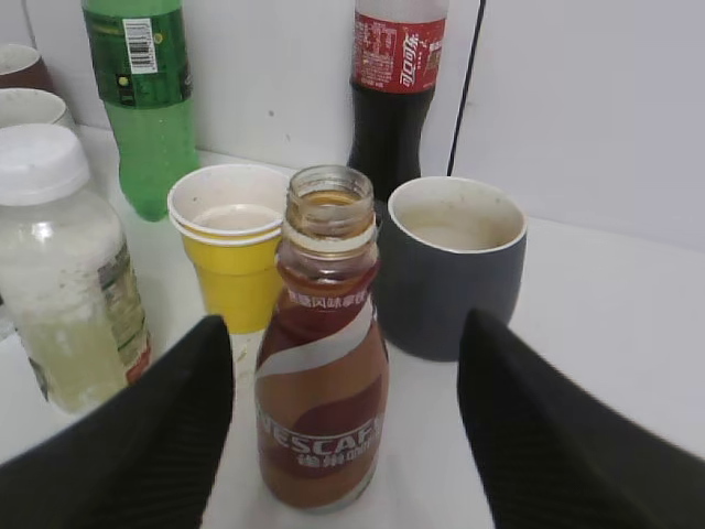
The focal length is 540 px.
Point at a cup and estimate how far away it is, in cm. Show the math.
Pixel: (454, 231)
Edges: (438, 359), (460, 179)
Size in pixels = sqrt((460 - 438)^2 + (359 - 179)^2) = 181 px
Actual size: about 10.8 cm
Depth = focal length * actual size / size in pixels = 540 * 10.8 / 181 = 32.2 cm
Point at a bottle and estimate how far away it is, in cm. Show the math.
Pixel: (322, 375)
Edges: (263, 338), (381, 338)
Size in pixels = 381 - 263 = 118 px
Actual size: about 4.5 cm
Depth = focal length * actual size / size in pixels = 540 * 4.5 / 118 = 20.6 cm
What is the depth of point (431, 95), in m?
0.366
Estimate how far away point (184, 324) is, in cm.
32.7
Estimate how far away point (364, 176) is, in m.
0.180
